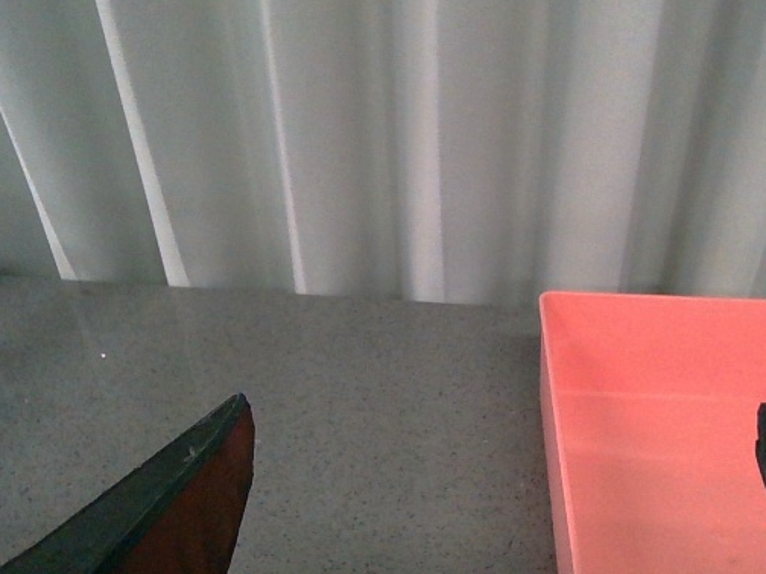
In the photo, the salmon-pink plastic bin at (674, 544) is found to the right of the gripper.
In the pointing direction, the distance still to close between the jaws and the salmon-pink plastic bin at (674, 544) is 18.9 centimetres.
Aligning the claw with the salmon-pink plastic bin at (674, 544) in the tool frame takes 14.7 centimetres right and 29.3 centimetres down.
